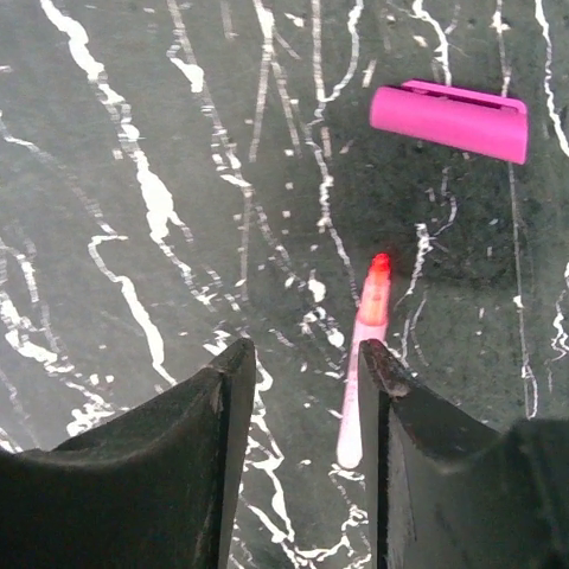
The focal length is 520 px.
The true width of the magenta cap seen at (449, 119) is 0.015 meters.
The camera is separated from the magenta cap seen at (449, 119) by 0.132 meters.
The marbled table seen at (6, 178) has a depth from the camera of 0.215 meters.
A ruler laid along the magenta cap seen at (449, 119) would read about 0.041 meters.
